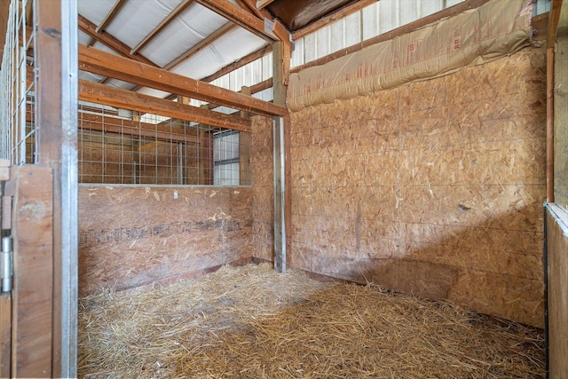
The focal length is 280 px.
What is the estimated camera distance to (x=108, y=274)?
107 inches

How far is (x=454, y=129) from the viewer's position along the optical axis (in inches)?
88.2

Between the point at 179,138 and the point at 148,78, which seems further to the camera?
the point at 179,138

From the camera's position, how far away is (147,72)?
2021mm

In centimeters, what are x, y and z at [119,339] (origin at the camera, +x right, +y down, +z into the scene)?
(-117, 107, 196)

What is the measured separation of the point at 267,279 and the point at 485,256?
7.00 feet

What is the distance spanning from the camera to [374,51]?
8.74 ft

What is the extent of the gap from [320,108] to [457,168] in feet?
4.99

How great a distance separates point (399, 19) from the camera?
261 centimetres

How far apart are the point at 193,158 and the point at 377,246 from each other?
370 cm

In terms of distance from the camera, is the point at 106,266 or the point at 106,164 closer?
the point at 106,266

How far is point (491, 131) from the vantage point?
2.07 metres

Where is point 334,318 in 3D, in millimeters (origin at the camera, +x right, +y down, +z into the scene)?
(411, 1055, 2258)

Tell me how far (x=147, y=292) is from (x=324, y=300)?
1809mm

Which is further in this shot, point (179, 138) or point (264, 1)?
point (179, 138)

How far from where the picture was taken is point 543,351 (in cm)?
176

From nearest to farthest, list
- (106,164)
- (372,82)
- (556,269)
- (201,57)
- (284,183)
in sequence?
(556,269), (372,82), (284,183), (201,57), (106,164)

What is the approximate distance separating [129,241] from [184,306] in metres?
0.93

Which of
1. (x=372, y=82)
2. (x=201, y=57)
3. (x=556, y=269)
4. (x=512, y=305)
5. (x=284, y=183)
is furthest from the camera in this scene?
(x=201, y=57)

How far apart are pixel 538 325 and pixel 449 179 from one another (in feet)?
3.76

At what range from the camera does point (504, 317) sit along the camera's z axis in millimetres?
2025

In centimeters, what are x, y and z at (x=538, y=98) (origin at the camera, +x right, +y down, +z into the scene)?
(173, -62, 187)

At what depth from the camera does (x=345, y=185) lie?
2936mm
